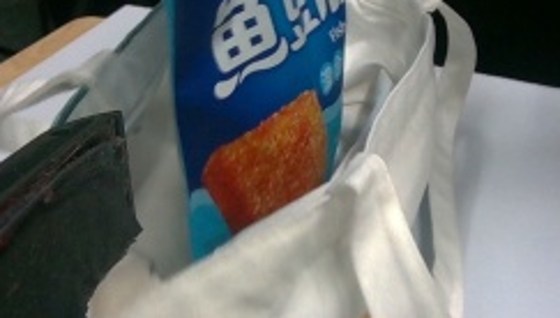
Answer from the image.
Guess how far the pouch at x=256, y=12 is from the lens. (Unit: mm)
207 mm
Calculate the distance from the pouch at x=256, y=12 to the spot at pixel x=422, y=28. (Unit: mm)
135 mm
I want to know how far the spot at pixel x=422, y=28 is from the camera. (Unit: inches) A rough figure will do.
12 in
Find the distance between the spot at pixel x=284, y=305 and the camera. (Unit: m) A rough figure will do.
0.17 m
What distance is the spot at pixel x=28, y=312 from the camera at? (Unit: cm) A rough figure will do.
7 cm
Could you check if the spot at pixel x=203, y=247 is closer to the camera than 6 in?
No
